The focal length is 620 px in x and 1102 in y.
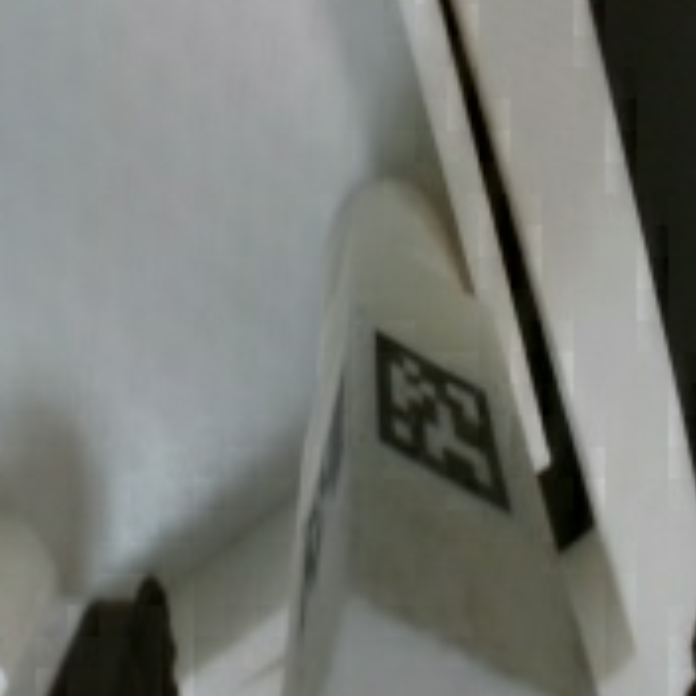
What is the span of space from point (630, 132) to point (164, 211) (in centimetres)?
11.4

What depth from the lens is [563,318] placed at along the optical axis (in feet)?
0.426

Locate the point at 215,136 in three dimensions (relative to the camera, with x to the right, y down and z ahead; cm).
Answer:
(-3.1, -2.8, 14.8)

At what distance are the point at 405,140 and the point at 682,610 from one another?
0.093 m

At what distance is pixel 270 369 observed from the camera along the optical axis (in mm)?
162

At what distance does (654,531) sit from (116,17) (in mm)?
139

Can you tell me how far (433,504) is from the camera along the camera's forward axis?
82 millimetres

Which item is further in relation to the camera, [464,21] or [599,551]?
[599,551]

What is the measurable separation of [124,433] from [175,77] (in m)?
0.055

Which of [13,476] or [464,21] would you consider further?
[13,476]

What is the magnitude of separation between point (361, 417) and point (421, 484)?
0.034 ft

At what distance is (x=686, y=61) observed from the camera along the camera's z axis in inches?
5.70

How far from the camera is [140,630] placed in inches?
3.18

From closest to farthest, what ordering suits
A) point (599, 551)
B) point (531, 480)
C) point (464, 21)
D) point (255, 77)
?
point (531, 480)
point (464, 21)
point (255, 77)
point (599, 551)

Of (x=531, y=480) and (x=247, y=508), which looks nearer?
(x=531, y=480)

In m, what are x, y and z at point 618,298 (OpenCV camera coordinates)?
(0.057, -0.006, 0.128)

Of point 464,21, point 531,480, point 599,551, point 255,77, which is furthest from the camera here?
point 599,551

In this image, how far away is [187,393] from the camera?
164mm

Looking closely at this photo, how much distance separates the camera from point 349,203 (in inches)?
5.83

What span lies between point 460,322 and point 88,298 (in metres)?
0.093

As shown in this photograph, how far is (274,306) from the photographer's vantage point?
0.519ft

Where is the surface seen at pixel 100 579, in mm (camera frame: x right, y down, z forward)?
(-67, 35, 178)

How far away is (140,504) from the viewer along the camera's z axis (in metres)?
0.172
